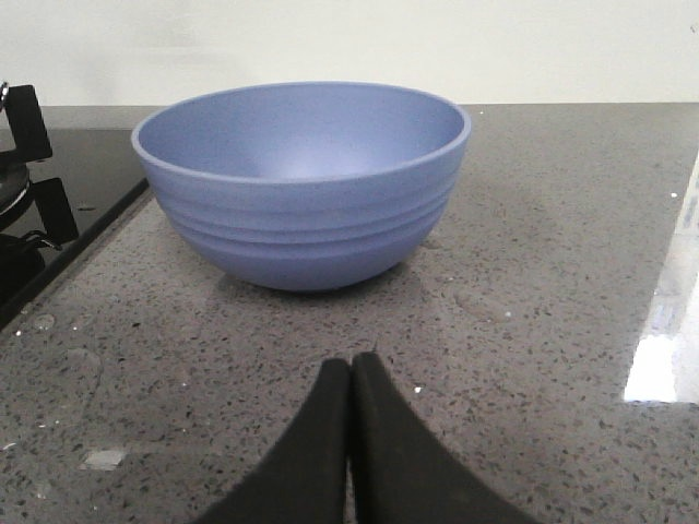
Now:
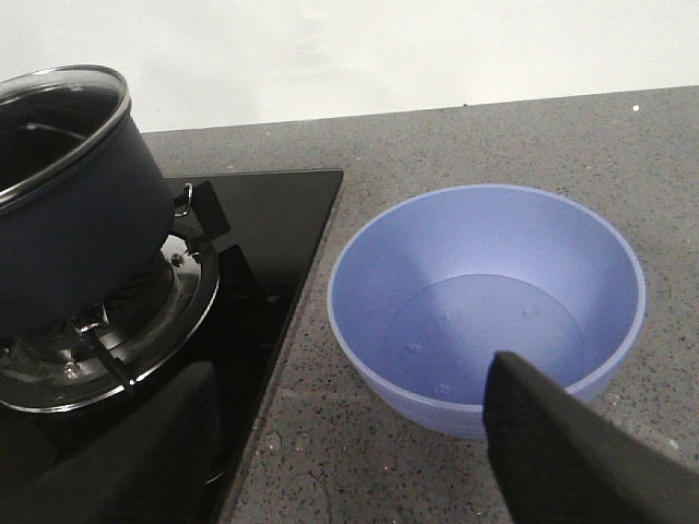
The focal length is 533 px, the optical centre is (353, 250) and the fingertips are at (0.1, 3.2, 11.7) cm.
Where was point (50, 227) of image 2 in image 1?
out of view
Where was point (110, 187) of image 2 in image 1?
out of view
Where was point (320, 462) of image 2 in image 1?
[101, 336]
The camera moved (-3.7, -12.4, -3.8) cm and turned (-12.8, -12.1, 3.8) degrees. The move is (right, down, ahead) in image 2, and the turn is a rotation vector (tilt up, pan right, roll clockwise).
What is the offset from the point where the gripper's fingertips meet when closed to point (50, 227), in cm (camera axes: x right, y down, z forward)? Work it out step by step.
Match in image 1: out of view, so can't triangulate
Estimated depth: about 27.1 cm
Right of the camera: about -15.2 cm
Down from the camera: about -1.2 cm
Offset = (right, down, depth) - fingertips = (-15.2, -1.2, 27.1) - (0.1, 3.2, 11.7) = (-15.3, -4.4, 15.4) cm
Would the fingertips close on that exact spot? no
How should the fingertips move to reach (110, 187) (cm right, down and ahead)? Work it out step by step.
Match in image 1: out of view, so can't triangulate
Estimated depth: about 29.5 cm
Right of the camera = (x - centre x) * depth / focal length = (110 - 353) * 29.5 / 533 = -13.4 cm
Down from the camera = (y - centre y) * depth / focal length = (187 - 250) * 29.5 / 533 = -3.5 cm
Offset = (right, down, depth) - fingertips = (-13.4, -3.5, 29.5) - (0.1, 3.2, 11.7) = (-13.5, -6.7, 17.8) cm
Would the fingertips close on that exact spot? no
